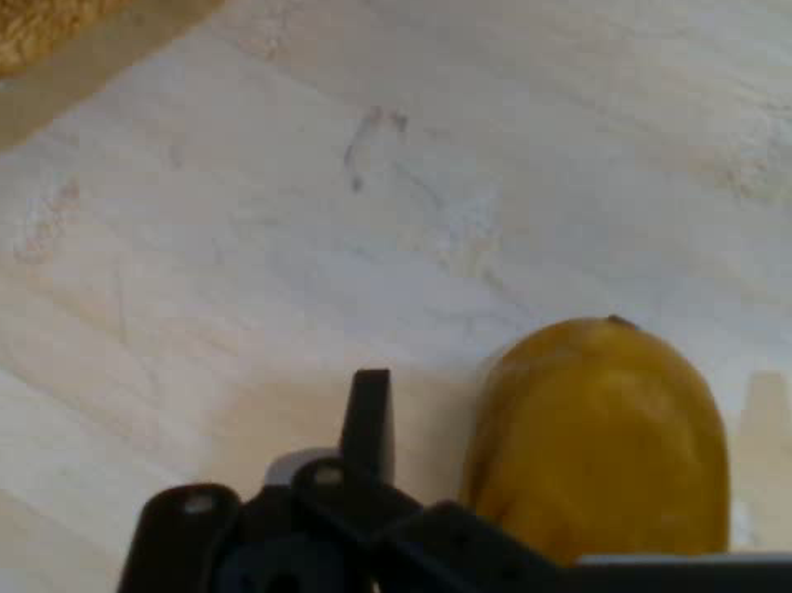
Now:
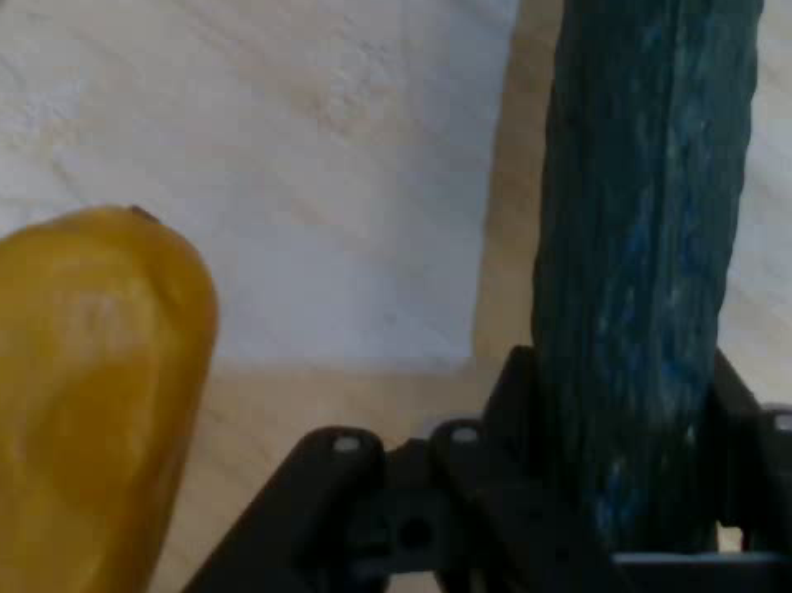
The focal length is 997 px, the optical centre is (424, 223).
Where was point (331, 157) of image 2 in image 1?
[756, 228]
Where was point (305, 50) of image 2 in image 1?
[705, 122]
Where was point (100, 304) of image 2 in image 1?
[630, 429]
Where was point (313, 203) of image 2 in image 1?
[747, 279]
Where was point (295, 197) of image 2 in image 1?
[727, 275]
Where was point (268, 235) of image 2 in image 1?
[709, 317]
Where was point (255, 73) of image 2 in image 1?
[660, 154]
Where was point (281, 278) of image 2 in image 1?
[732, 360]
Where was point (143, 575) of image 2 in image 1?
out of view
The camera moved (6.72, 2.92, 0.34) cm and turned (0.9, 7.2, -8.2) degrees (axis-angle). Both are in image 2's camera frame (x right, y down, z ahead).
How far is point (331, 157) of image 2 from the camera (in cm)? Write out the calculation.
In image 1: (756, 228)
Lens distortion: small
Corrected for the turn = (756, 228) rotated by (-0.9, -7.2, 8.2) degrees = (617, 280)
Parallax in x = 617 - 331 = 286 px
Pixels from centre = 617 - 424 = 193 px
Depth = (focal length * move right - pixels from centre * move ahead) / parallax = (997 * 6.72 - 193 * 0.34) / 286 = (6699.84 - 65.62) / 286 = 6634.22 / 286 = 23.2 cm
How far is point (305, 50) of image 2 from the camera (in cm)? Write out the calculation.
In image 1: (705, 122)
Lens distortion: small
Corrected for the turn = (705, 122) rotated by (-0.9, -7.2, 8.2) degrees = (584, 171)
Parallax in x = 584 - 305 = 279 px
Pixels from centre = 584 - 424 = 160 px
Depth = (focal length * move right - pixels from centre * move ahead) / parallax = (997 * 6.72 - 160 * 0.34) / 279 = (6699.84 - 54.4) / 279 = 6645.44 / 279 = 23.8 cm
